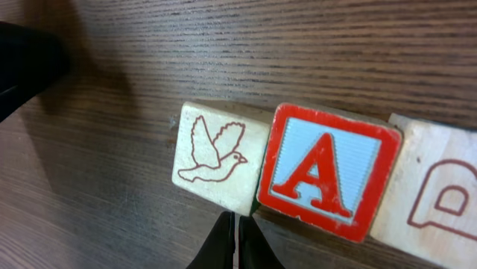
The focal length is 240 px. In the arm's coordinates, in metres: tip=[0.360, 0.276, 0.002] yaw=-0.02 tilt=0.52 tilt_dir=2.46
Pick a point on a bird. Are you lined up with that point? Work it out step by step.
Bird: pixel (218, 158)
Going straight down, the gripper lands at: (247, 209)
Error right in the picture ≈ 0.001 m
Error up in the picture ≈ 0.029 m
Picture right, in the arm's axes = (cos(yaw), sin(yaw)) = (cos(-0.02), sin(-0.02)) = (1.000, -0.020)
Picture up, in the arm's axes = (-sin(yaw), cos(yaw)) = (0.020, 1.000)
Move = error right × picture right + error up × picture up = 0.001 × (1.000, -0.020) + 0.029 × (0.020, 1.000) = (0.002, 0.029) m
New position = tip + move = (0.360, 0.276) + (0.002, 0.029) = (0.362, 0.305) m
Length of the move = √(0.002² + 0.029²) = 0.029 m
Lined up (within 0.02 m)? 0.029 ≥ 0.02, so no
